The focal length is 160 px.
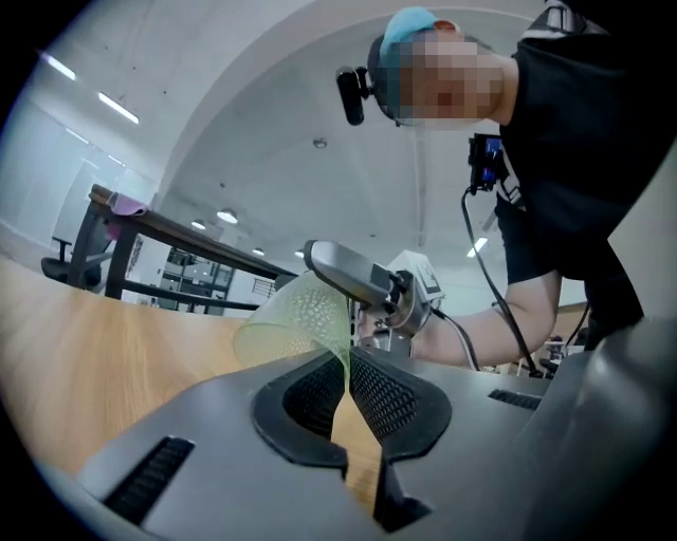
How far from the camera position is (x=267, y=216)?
4.561 m

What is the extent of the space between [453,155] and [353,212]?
2.599 m

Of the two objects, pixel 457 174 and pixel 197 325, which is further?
pixel 457 174

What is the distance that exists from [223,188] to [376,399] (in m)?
5.128

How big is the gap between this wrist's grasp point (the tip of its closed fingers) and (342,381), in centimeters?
2.8

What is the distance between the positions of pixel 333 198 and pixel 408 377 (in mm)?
3983

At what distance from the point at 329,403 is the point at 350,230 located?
4941 mm

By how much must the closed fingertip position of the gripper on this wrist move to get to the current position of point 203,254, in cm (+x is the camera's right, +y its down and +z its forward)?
(-55.2, -11.4, 40.2)

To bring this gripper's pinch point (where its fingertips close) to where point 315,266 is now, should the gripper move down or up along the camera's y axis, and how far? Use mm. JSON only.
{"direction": "up", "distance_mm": 55}

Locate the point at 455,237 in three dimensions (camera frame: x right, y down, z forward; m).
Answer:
(3.308, -0.944, 4.042)

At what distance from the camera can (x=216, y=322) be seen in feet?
1.342

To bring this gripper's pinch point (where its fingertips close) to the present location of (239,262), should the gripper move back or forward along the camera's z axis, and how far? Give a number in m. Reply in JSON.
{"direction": "forward", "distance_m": 0.549}

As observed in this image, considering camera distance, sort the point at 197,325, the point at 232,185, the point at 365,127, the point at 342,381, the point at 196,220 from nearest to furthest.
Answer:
the point at 342,381, the point at 197,325, the point at 365,127, the point at 232,185, the point at 196,220

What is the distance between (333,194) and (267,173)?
5.227ft

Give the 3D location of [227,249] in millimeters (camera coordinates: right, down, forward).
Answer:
(-487, -84, 597)

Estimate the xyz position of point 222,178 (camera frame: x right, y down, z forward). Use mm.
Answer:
(-2939, -2265, 3081)

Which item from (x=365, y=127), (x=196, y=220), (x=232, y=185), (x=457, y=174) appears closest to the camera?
(x=365, y=127)

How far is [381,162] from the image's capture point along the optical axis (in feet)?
8.303

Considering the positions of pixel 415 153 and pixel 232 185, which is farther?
pixel 232 185

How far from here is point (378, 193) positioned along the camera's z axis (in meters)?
3.289

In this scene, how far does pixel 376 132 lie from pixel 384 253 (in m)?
4.239

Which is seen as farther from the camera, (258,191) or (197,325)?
(258,191)

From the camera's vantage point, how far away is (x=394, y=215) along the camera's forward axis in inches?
150.61

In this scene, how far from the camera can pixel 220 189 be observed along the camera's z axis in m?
3.454

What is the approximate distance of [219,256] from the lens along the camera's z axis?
0.568 metres

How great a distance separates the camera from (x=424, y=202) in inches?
124.54

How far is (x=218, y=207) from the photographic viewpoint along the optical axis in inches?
164.06
